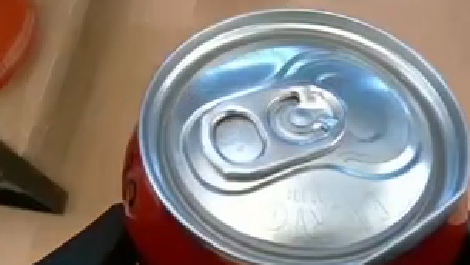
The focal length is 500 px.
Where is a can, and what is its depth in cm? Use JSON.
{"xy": [298, 171], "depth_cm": 7.9}
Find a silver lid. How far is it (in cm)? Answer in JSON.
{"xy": [304, 139], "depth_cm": 8.2}
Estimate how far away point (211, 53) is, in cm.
9.1
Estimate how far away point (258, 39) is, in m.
0.094
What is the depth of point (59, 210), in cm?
21.6
